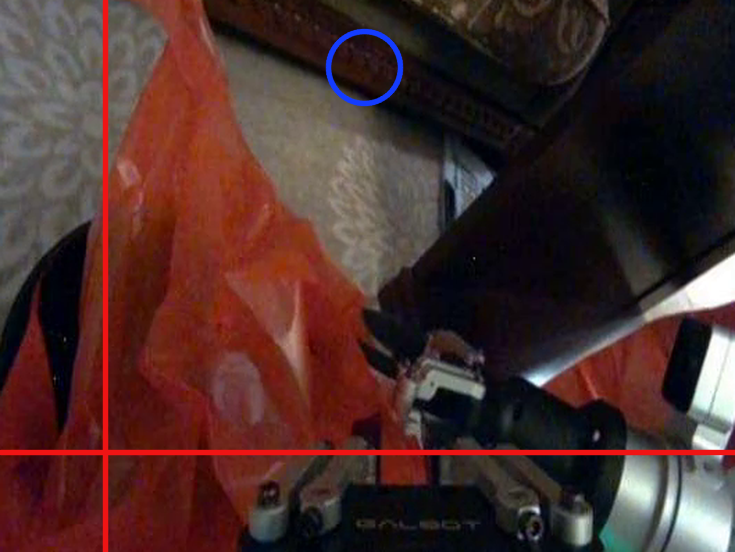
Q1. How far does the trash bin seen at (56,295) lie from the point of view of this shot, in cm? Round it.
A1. From the viewpoint of this photo, the trash bin seen at (56,295) is 27cm away.

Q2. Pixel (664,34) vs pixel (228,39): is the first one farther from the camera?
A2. no

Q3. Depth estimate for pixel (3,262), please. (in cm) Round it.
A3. Measured from the camera, pixel (3,262) is 49cm away.

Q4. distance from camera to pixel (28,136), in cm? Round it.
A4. Along the camera's viewing axis, pixel (28,136) is 56cm out.

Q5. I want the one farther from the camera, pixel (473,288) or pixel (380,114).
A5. Of pixel (473,288) and pixel (380,114), the one with the larger depth is pixel (380,114).

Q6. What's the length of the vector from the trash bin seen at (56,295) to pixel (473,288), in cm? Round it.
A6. The Euclidean distance from the trash bin seen at (56,295) to pixel (473,288) measures 57cm.

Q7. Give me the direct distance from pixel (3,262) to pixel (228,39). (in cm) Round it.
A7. As the crow flies, pixel (3,262) to pixel (228,39) is 51cm.

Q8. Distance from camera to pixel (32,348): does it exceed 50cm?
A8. no

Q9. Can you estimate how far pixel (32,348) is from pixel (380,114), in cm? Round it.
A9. A string stretched from pixel (380,114) to pixel (32,348) would measure 94cm.

